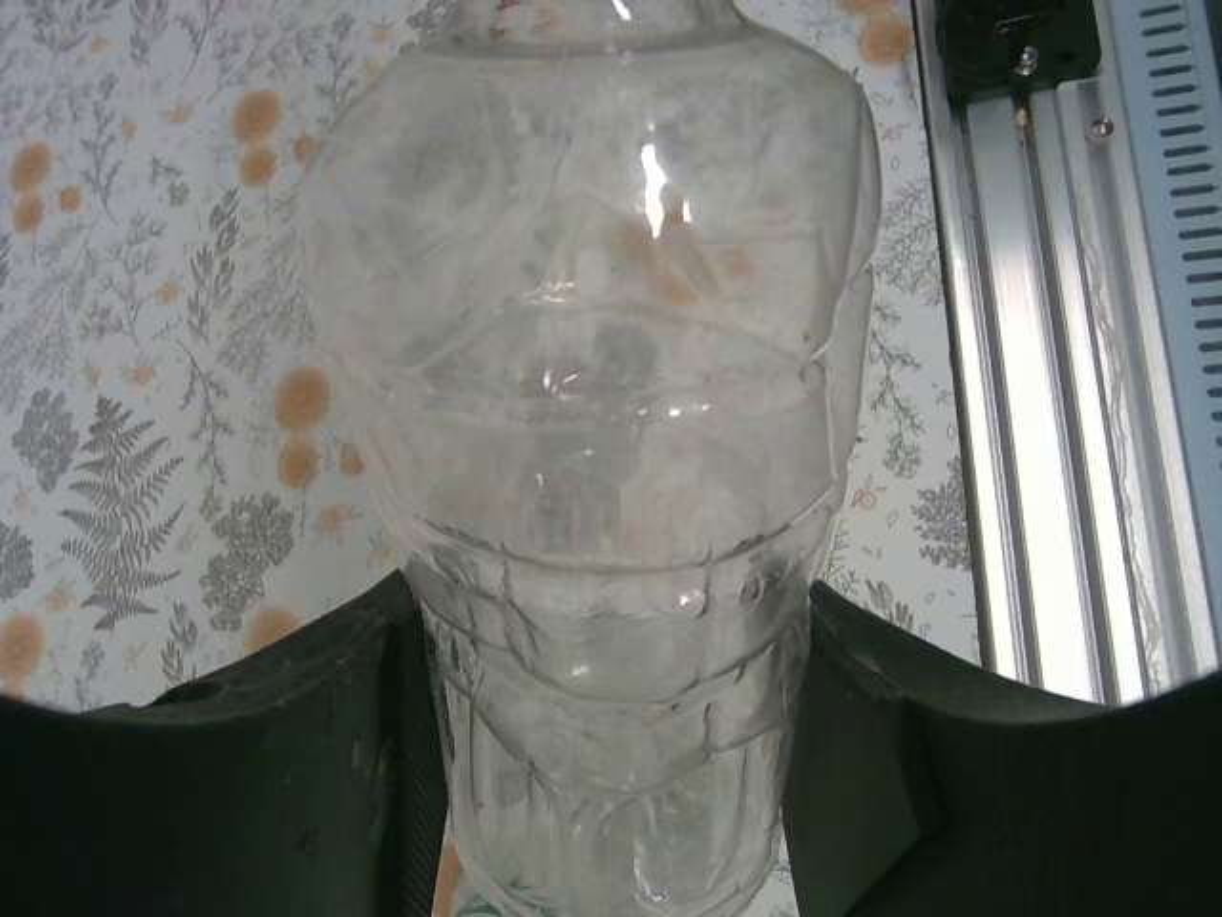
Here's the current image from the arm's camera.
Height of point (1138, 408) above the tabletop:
0.000 meters
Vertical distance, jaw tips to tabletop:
0.238 meters
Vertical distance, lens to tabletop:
0.383 meters
